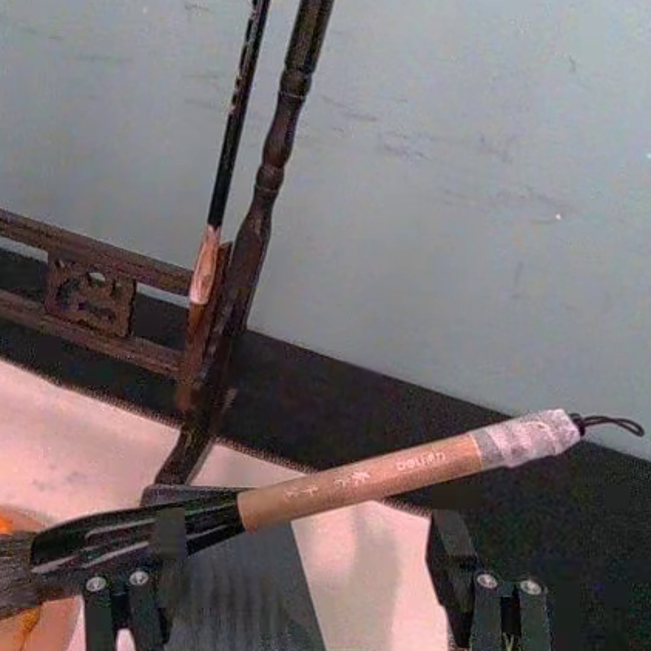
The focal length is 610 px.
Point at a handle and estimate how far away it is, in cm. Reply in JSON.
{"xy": [539, 435], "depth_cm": 19.4}
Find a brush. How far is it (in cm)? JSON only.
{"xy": [0, 576], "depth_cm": 20.1}
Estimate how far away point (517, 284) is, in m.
0.435
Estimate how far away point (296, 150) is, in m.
0.433
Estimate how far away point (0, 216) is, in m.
0.304
